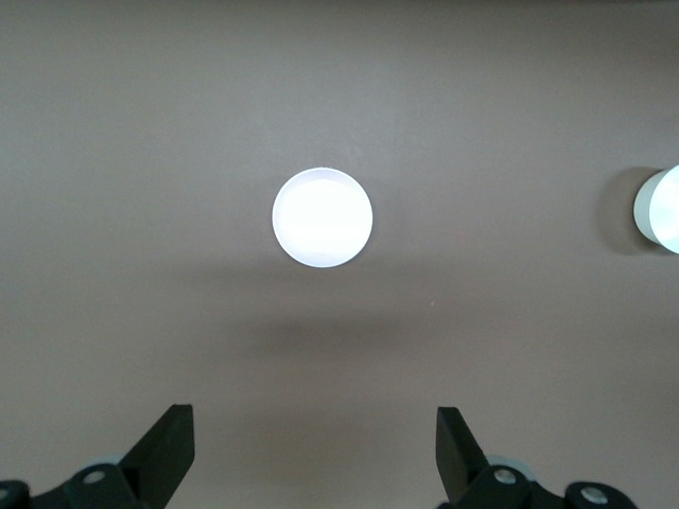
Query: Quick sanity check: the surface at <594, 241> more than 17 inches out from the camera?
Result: Yes
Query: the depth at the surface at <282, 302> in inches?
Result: 21.7
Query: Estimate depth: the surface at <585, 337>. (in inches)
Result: 22.6
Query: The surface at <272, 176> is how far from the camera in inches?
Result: 20.7
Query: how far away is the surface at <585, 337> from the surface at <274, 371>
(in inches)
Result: 17.2
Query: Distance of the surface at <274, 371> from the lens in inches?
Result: 22.2
